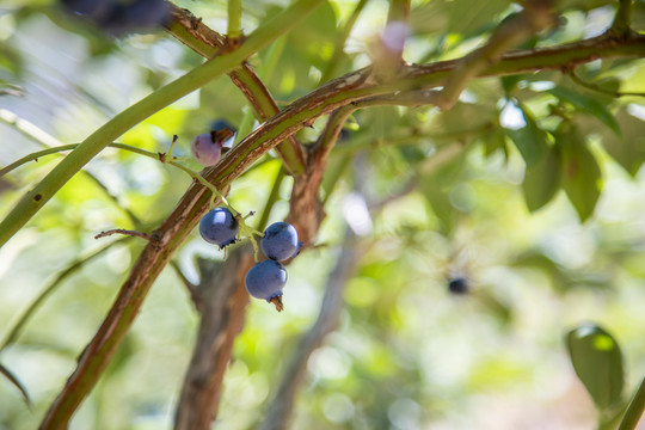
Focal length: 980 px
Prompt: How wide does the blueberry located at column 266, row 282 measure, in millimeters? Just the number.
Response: 13

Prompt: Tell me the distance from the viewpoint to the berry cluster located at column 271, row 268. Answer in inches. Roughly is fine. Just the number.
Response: 12

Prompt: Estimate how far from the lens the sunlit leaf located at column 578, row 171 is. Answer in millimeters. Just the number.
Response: 395

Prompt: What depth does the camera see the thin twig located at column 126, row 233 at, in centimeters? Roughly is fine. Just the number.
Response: 28

